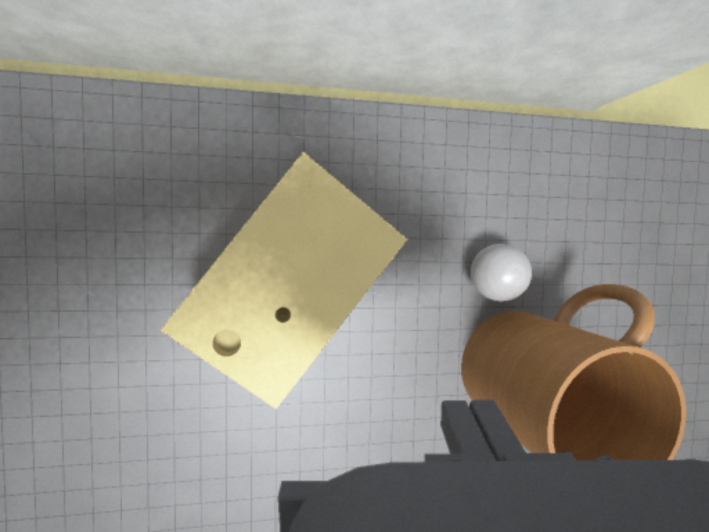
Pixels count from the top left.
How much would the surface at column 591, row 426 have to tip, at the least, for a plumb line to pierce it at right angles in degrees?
About 90 degrees.
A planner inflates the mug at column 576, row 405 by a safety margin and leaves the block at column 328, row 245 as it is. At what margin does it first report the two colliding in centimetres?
About 10.3 cm.
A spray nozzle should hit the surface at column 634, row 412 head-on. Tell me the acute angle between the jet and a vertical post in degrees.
About 90 degrees.
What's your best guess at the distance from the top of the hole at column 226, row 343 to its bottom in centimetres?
About 0.9 cm.
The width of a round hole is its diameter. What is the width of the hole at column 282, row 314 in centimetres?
About 0.8 cm.
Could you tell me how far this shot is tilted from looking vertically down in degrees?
About 11 degrees.
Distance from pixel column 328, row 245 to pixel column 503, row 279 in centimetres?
About 12.5 cm.
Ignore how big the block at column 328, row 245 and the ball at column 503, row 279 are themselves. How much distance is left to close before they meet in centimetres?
About 6.7 cm.
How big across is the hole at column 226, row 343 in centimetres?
About 1.4 cm.
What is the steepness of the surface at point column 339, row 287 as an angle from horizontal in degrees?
About 0 degrees.
